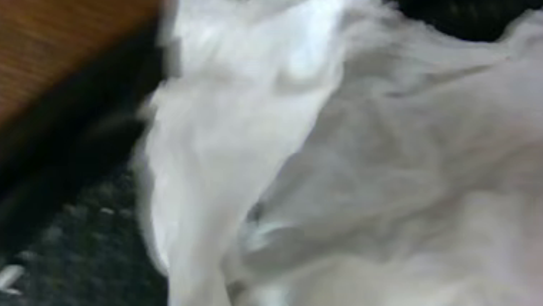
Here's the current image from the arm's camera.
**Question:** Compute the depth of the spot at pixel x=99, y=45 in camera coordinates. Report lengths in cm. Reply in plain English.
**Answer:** From the viewpoint of this photo, the spot at pixel x=99, y=45 is 8.5 centimeters away.

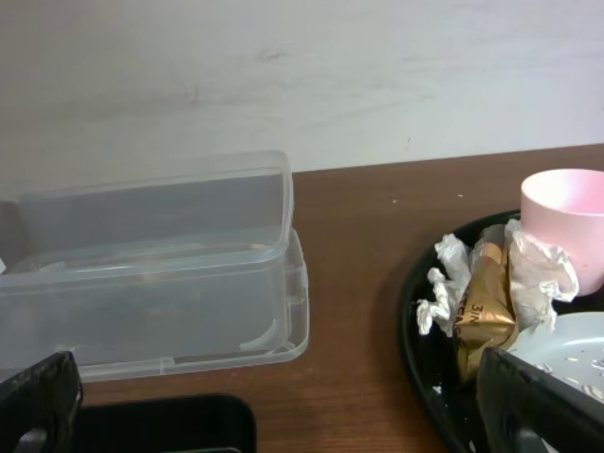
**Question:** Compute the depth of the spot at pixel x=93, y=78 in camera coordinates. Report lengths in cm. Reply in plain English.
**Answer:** From the viewpoint of this photo, the spot at pixel x=93, y=78 is 54.5 centimeters away.

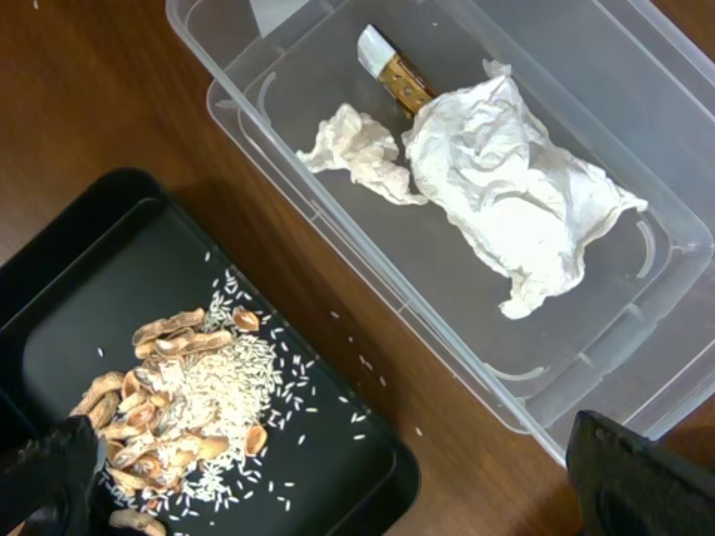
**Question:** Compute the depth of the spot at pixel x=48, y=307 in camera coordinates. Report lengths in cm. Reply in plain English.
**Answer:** From the viewpoint of this photo, the spot at pixel x=48, y=307 is 32.0 centimeters away.

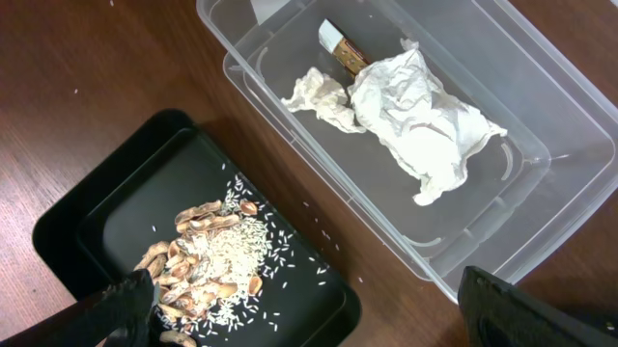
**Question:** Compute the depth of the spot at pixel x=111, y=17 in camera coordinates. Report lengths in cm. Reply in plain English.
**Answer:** From the viewpoint of this photo, the spot at pixel x=111, y=17 is 35.6 centimeters away.

